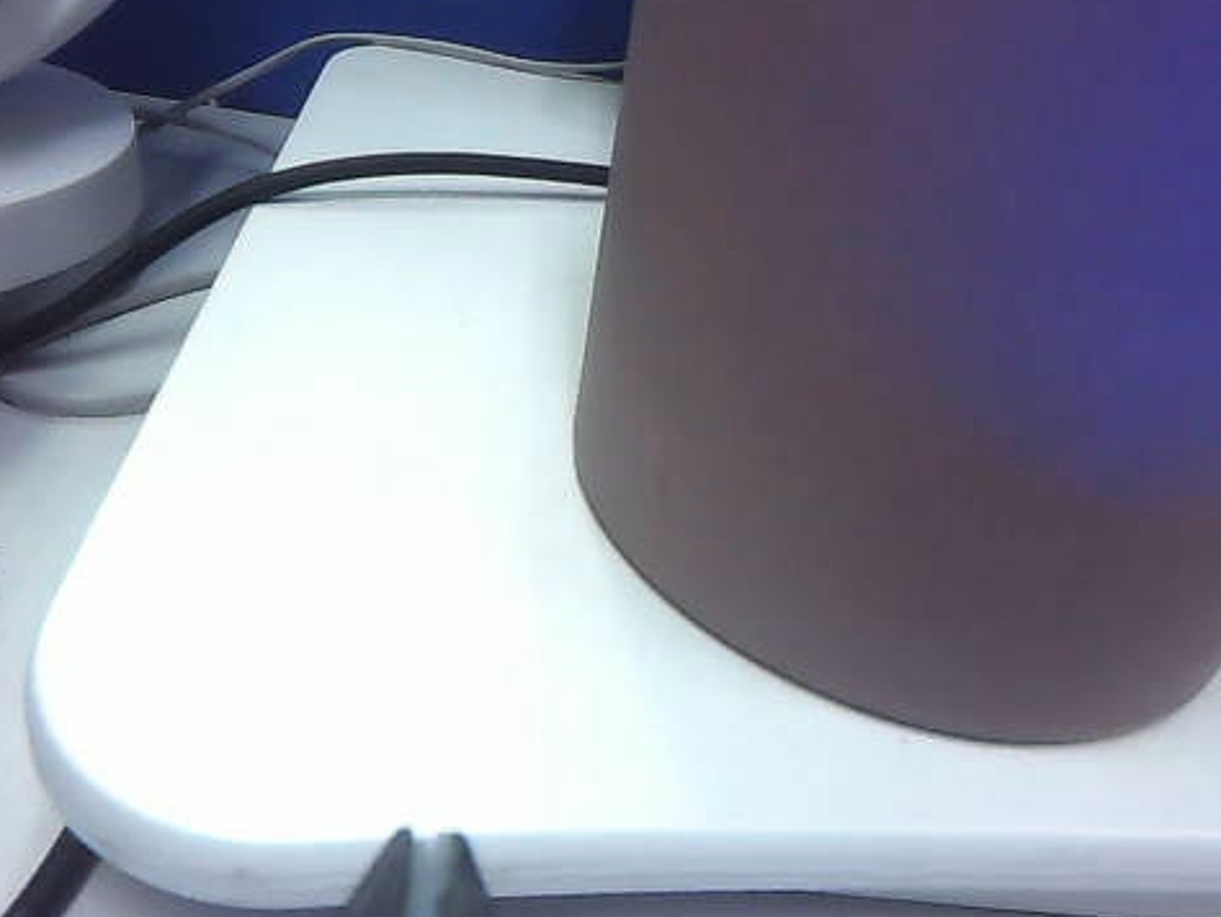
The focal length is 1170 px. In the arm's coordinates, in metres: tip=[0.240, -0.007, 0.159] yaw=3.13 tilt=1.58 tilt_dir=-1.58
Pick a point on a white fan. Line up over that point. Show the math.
White fan: pixel (14, 153)
Going straight down, the gripper lands: below the picture
Offset right in the picture ≈ -0.171 m
Offset up in the picture ≈ 0.325 m
Picture right, in the arm's axes = (cos(yaw), sin(yaw)) = (cos(3.13), sin(3.13)) = (-1.000, 0.012)
Picture up, in the arm's axes = (-sin(yaw), cos(yaw)) = (-0.012, -1.000)
Move = offset right × picture right + offset up × picture up = -0.171 × (-1.000, 0.012) + 0.325 × (-0.012, -1.000) = (0.167, -0.327) m
Goal = tip + move = (0.240, -0.007) + (0.167, -0.327) = (0.407, -0.334) m
Length of the move = √(0.167² + (-0.327)²) = 0.367 m
Lined up to begin with (within 0.02 m)? 0.367 ≥ 0.02, so no
